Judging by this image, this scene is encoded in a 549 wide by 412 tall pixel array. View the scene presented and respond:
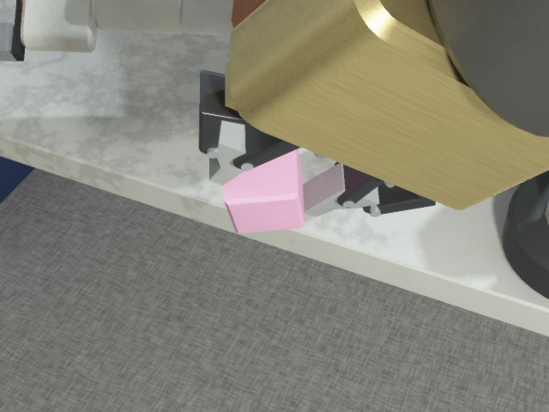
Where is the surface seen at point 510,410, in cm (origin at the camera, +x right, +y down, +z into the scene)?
(45.0, 38.9, 158.0)

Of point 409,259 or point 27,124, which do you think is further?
point 27,124

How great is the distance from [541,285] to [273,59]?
16.71 inches

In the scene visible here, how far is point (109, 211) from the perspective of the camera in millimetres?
1980

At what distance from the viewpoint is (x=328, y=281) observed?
1814mm

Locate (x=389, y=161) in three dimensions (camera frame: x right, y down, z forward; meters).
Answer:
(0.039, -0.015, 0.278)

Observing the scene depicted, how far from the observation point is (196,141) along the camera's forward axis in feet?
2.45

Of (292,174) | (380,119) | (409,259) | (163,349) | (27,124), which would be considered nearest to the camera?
(380,119)

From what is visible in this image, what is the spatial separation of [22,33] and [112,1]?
0.251ft

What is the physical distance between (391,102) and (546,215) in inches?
16.28

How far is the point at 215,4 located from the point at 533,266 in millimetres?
314

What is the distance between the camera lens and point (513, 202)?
638mm

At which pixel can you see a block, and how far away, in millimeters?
(267, 196), 313 millimeters

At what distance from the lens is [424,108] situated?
250 millimetres

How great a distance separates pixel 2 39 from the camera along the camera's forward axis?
25.77 inches

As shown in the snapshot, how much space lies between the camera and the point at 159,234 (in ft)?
6.31

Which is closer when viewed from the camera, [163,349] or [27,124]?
[27,124]

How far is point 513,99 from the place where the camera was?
0.23 metres
